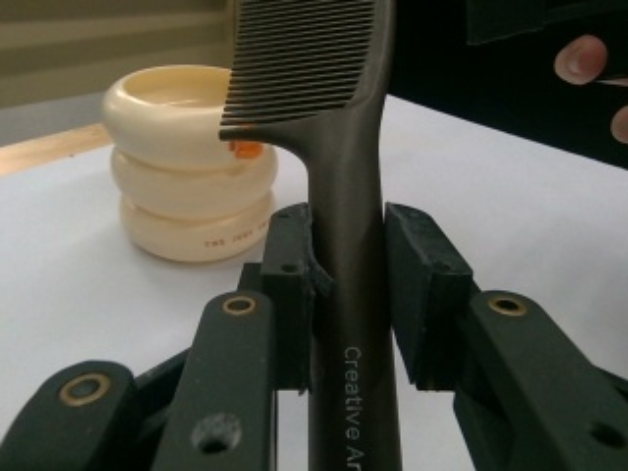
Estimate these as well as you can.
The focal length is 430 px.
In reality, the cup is 9.6 cm wide.
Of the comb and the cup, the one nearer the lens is the comb.
